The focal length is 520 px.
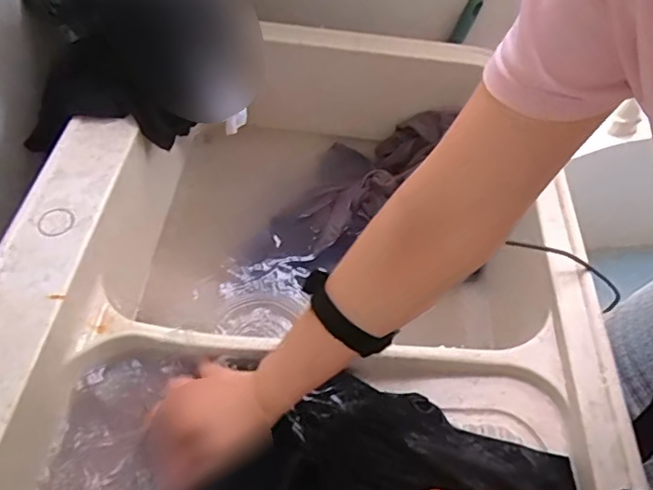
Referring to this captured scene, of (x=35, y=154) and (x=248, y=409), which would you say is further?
(x=35, y=154)

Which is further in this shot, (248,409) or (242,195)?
(242,195)

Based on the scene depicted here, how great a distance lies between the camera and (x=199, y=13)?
71.3 cm

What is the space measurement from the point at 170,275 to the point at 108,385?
0.34 metres

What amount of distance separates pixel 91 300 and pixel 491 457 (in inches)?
16.41

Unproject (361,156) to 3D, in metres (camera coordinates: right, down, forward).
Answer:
(0.059, -0.151, 0.889)

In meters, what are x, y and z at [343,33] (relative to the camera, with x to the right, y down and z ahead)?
(0.024, -0.309, 0.755)

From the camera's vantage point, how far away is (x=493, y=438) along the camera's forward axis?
492 mm

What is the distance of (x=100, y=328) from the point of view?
536 millimetres

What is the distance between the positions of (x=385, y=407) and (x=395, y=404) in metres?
0.01

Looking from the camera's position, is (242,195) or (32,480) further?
(242,195)

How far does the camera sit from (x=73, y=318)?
525 mm

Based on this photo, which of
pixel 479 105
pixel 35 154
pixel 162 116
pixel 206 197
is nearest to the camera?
pixel 479 105

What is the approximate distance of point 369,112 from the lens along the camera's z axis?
86.3cm

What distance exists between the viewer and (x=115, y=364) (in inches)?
21.25

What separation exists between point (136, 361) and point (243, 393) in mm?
126

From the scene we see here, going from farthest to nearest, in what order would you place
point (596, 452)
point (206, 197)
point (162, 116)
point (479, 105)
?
point (206, 197), point (162, 116), point (596, 452), point (479, 105)

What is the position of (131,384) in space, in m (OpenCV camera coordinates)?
(-0.198, 0.140, 0.535)

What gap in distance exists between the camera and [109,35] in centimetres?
62.1

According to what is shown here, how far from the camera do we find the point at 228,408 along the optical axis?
1.630ft

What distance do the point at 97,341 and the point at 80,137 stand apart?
241 millimetres

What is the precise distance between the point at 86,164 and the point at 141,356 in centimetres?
22.2

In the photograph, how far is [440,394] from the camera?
20.68 inches
